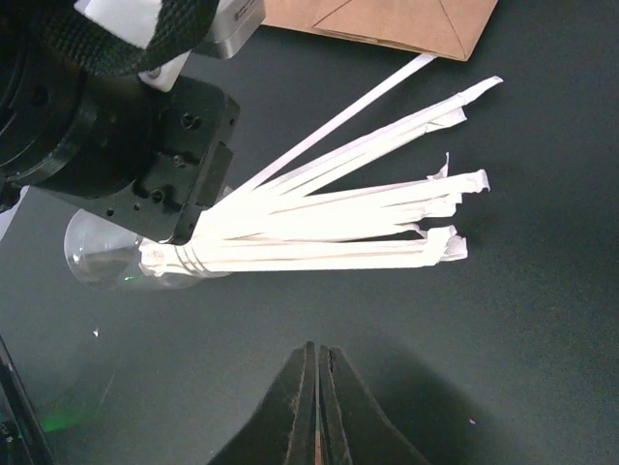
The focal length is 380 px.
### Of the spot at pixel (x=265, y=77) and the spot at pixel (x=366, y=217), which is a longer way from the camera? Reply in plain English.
The farther one is the spot at pixel (x=265, y=77).

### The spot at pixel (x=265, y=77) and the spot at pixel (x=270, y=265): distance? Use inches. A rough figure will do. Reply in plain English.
It's about 6 inches.

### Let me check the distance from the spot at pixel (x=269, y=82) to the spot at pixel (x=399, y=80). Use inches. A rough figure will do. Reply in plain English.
About 4 inches, straight-line.

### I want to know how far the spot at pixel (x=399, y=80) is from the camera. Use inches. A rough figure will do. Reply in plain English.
Estimated at 10 inches.

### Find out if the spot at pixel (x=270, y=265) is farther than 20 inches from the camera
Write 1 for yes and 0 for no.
0

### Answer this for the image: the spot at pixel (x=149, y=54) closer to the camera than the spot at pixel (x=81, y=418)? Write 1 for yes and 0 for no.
1

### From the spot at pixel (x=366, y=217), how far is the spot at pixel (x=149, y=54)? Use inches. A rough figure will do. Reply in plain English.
My estimate is 6 inches.

